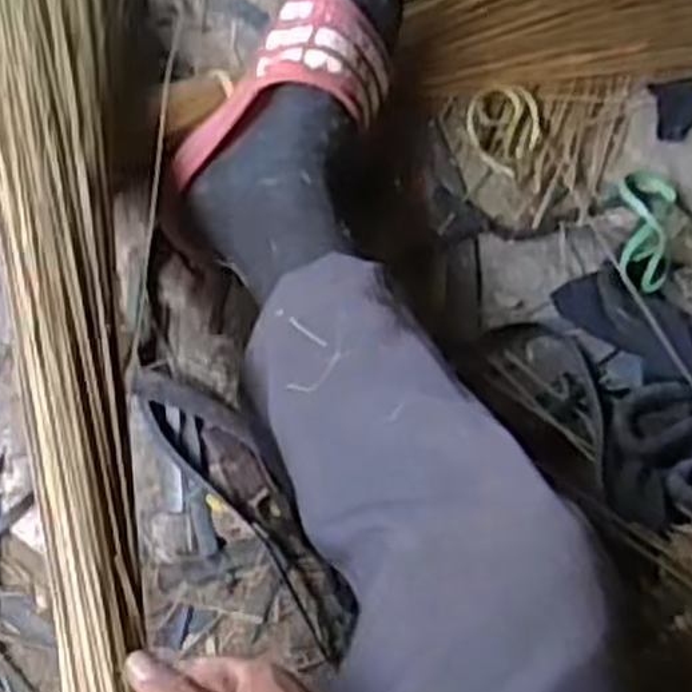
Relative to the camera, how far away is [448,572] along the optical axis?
21.55 inches

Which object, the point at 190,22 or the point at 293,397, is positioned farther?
the point at 190,22

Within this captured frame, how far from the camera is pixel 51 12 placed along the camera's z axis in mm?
797

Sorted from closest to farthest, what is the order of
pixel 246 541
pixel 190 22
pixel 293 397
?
pixel 293 397, pixel 246 541, pixel 190 22

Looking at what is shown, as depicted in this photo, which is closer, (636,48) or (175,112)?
(175,112)

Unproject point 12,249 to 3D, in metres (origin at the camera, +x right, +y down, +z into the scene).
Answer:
(-0.217, -0.061, 0.685)

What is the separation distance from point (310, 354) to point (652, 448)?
11.70 inches

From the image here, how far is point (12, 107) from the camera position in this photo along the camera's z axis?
736 millimetres

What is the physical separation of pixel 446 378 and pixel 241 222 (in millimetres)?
220

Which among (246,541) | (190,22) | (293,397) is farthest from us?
(190,22)

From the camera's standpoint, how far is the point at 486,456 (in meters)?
0.59

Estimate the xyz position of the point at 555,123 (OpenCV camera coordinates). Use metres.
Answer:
(0.175, -0.183, 0.941)

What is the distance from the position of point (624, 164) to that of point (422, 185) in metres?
0.18

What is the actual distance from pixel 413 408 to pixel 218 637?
26.4 cm

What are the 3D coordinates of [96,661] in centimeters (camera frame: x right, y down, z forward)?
(-13.5, 17.1, 54.4)

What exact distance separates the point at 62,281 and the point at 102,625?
0.23 metres

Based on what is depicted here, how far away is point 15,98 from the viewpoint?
2.435ft

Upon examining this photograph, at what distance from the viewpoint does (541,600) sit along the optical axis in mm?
520

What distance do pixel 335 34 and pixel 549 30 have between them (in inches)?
8.93

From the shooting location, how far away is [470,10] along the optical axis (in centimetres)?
92.8

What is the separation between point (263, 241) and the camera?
76.9cm

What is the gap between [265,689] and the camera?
500mm
